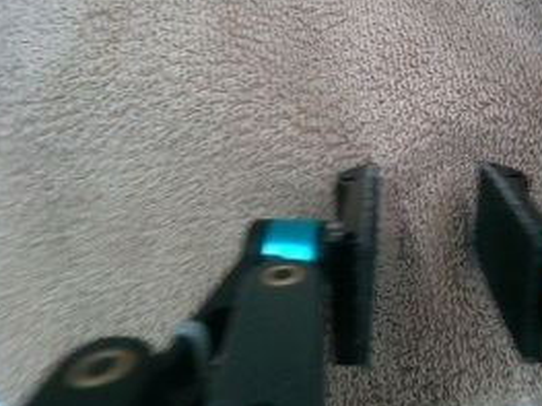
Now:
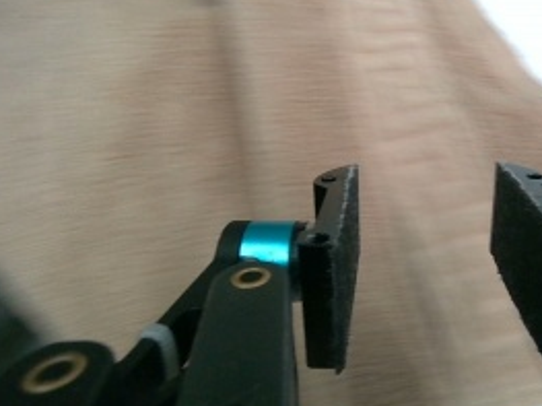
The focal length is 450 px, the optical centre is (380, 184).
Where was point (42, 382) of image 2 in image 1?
on the gripper
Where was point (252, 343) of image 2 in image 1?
on the gripper
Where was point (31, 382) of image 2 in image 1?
on the gripper
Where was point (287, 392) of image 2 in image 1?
on the gripper
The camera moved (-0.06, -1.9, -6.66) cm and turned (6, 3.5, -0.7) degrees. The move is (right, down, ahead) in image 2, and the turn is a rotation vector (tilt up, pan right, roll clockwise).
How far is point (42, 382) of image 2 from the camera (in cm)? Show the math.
In image 1: it moves with the camera, so can't triangulate
Depth by eye ≈ 5.1 cm
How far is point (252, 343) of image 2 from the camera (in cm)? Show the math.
In image 1: it moves with the camera, so can't triangulate
Depth by eye ≈ 5.6 cm
